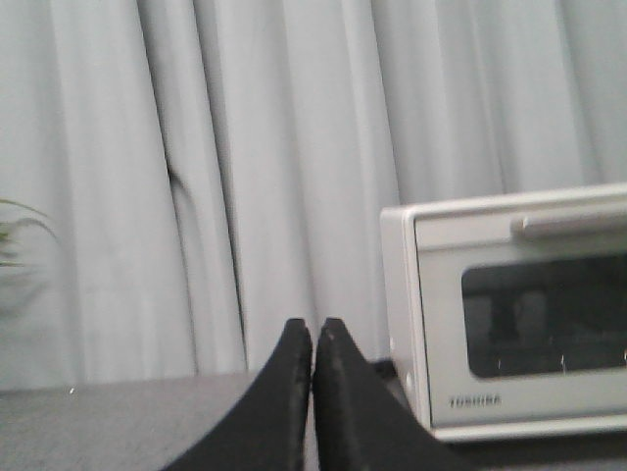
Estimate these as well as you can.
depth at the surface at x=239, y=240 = 691 mm
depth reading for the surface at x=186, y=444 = 473 mm
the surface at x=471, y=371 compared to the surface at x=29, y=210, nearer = the surface at x=471, y=371
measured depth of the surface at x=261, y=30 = 685 mm
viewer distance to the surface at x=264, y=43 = 685 mm
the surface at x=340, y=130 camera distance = 695 mm
